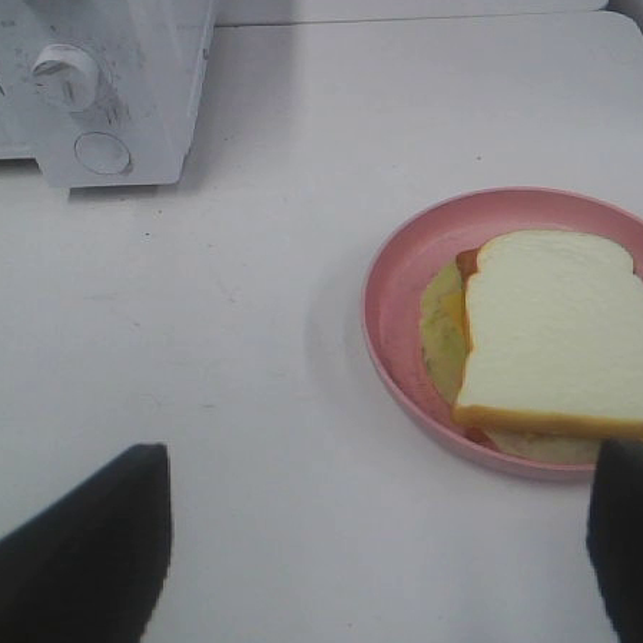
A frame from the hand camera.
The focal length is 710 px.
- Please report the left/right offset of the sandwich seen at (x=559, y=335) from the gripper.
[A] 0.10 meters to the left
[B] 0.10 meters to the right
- B
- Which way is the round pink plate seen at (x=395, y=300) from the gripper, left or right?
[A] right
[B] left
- A
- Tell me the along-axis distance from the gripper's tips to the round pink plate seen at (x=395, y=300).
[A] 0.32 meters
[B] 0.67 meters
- A
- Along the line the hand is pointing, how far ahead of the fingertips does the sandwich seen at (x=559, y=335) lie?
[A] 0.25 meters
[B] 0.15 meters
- A
